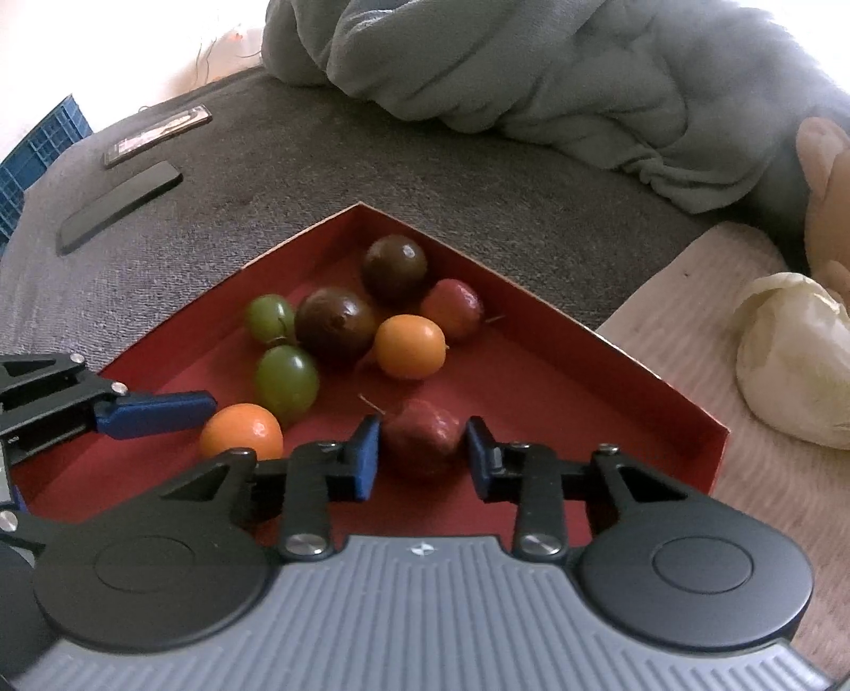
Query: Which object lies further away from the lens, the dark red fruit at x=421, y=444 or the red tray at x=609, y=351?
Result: the red tray
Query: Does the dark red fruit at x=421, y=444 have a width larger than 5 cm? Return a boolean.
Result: false
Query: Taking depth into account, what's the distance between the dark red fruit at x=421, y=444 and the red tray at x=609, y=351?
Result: ~91 mm
